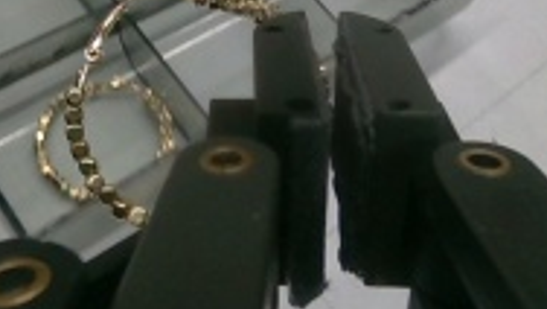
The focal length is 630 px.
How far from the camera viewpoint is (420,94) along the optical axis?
89mm

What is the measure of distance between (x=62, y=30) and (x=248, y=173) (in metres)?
0.138

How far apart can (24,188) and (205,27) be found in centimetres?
8.5

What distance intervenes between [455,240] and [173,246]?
32mm

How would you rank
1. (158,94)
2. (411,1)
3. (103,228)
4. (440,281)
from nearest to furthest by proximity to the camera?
(440,281) < (103,228) < (158,94) < (411,1)

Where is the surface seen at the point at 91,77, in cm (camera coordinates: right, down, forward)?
(-6.1, -2.6, 21.1)

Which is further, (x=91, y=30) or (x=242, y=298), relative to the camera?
(x=91, y=30)

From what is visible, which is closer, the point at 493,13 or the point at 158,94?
the point at 158,94

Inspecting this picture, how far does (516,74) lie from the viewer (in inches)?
9.86

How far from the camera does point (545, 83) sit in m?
0.251

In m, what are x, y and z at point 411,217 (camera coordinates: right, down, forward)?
(0.019, 0.009, 0.088)

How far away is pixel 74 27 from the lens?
0.199 metres

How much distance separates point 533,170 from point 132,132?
15.0 cm

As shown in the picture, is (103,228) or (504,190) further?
(103,228)

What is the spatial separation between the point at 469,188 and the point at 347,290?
13.1cm

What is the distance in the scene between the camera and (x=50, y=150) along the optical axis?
0.198m

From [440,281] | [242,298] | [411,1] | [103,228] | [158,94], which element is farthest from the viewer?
[411,1]

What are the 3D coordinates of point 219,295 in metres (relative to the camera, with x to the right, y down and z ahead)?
(-0.005, 0.013, 0.060)

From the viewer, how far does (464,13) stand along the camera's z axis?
259 mm

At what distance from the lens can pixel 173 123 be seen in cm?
21.0

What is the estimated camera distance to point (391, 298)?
202 mm

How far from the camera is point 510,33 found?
0.851 ft
